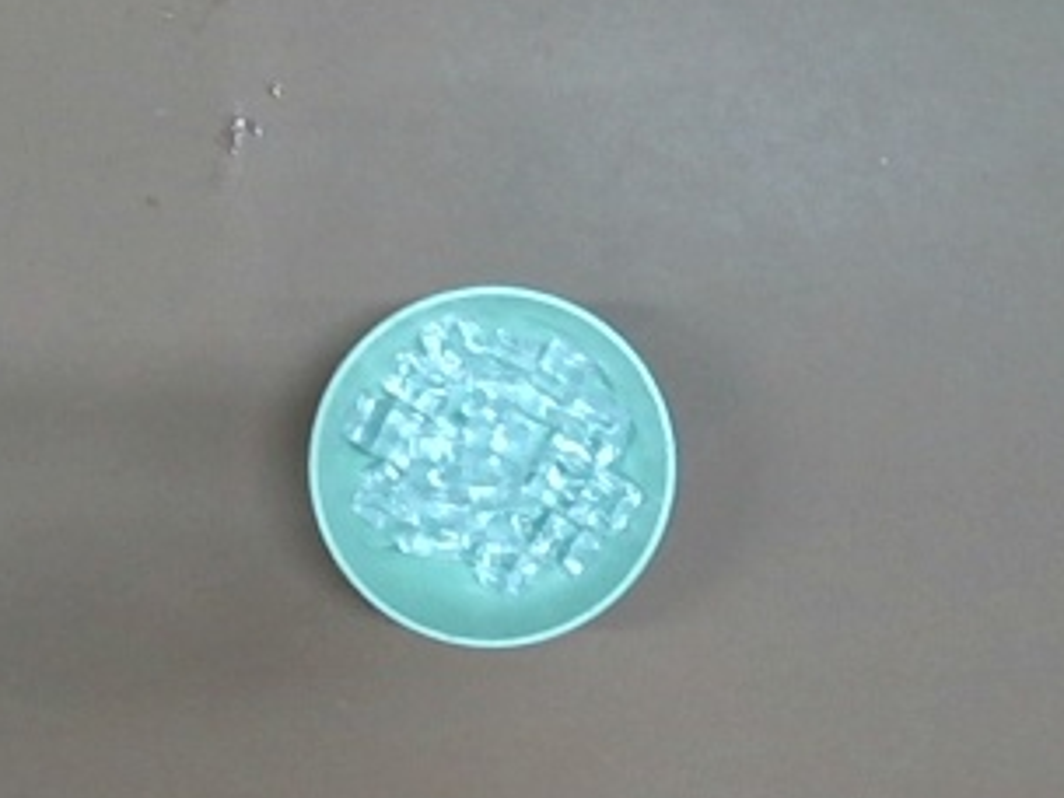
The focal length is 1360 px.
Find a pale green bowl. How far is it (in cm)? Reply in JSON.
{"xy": [425, 596], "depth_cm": 52.3}
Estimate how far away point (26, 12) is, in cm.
51.5
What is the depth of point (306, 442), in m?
0.547
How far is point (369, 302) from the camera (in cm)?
53.4
